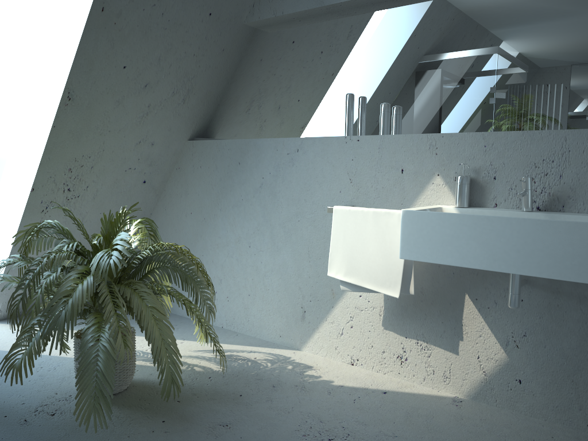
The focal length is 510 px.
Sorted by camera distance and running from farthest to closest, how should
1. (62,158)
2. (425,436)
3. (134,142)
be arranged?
1. (134,142)
2. (62,158)
3. (425,436)

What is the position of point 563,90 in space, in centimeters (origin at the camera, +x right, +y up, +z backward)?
(113, 55, -214)

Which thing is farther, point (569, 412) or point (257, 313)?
point (257, 313)

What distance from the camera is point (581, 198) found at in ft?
6.65

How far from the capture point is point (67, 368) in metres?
2.64

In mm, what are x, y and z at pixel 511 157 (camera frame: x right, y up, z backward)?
(931, 271, -2175)

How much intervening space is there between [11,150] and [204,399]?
6.17 feet

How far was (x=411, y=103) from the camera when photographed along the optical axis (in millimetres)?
2564

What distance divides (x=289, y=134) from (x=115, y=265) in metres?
1.30

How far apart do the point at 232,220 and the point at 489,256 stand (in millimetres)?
1760

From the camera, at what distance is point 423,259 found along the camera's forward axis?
2.03 metres

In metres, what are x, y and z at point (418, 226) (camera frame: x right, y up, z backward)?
(0.50, -0.02, -2.03)

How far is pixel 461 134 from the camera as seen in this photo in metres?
2.30

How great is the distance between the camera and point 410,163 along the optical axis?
8.08 feet

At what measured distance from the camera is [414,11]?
2.52 metres

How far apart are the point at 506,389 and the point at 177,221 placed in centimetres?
231

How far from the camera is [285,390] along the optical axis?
2.43 metres

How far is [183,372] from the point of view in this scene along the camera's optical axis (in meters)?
2.61

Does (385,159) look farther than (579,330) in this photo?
Yes

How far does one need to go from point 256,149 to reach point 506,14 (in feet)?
4.92

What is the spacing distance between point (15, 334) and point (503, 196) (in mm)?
2915

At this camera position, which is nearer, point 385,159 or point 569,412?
point 569,412

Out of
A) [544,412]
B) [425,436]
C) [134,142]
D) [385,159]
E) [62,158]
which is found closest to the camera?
[425,436]
